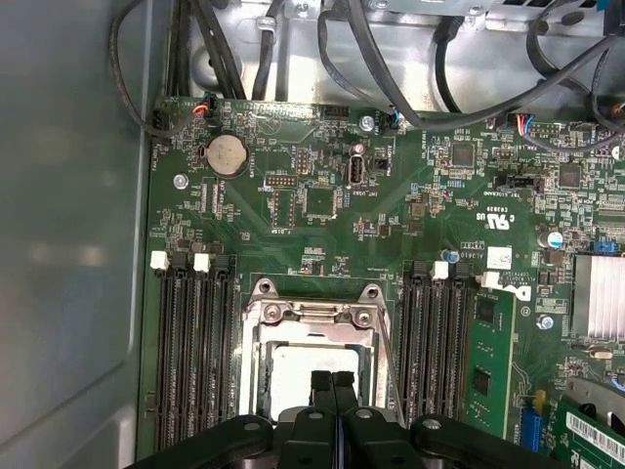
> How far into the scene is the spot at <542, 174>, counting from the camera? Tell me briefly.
It's roughly 20.4 cm from the lens.
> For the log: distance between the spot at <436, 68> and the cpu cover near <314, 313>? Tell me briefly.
Around 14.6 cm, point to point.
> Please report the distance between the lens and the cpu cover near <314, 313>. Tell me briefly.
Estimated at 19.6 cm.
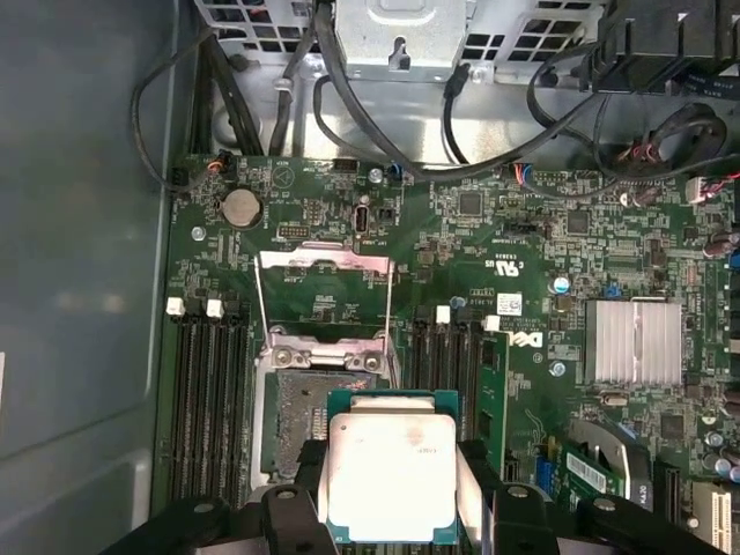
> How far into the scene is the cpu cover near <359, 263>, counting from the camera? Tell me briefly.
It's roughly 24.5 cm from the lens.
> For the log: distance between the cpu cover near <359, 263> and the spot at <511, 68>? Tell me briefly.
Around 14.4 cm, point to point.
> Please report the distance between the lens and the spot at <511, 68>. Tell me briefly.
Estimated at 26.3 cm.
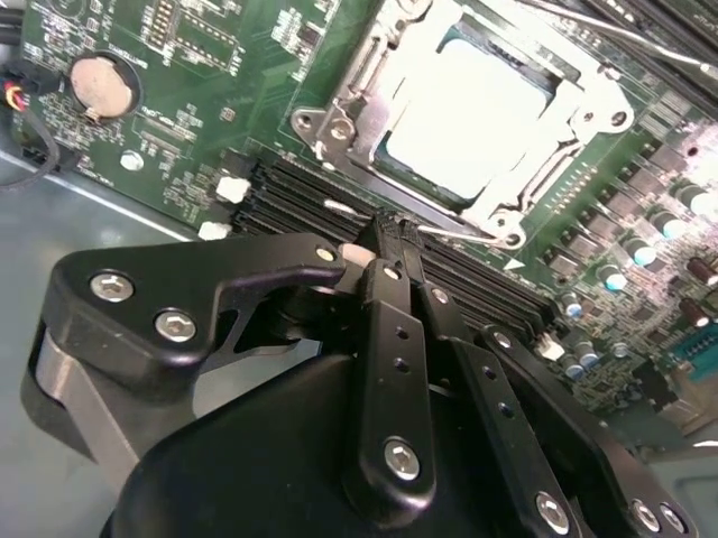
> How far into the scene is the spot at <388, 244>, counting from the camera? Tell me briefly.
It's roughly 13.8 cm from the lens.
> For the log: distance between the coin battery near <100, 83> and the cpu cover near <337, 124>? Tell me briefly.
Around 8.1 cm, point to point.
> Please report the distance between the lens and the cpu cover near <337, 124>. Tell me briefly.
Estimated at 15.4 cm.
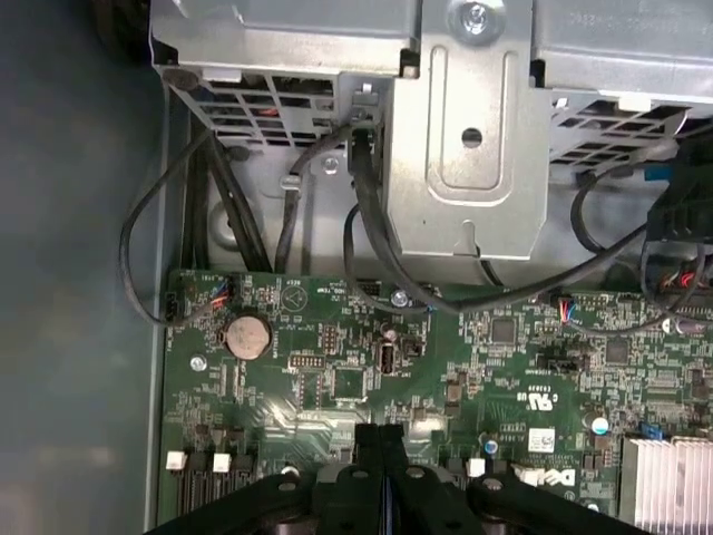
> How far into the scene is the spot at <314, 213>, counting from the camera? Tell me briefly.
It's roughly 22.7 cm from the lens.
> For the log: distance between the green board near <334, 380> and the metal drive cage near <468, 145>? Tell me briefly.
Around 12.8 cm, point to point.
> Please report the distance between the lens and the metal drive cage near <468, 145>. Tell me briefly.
Estimated at 13.3 cm.
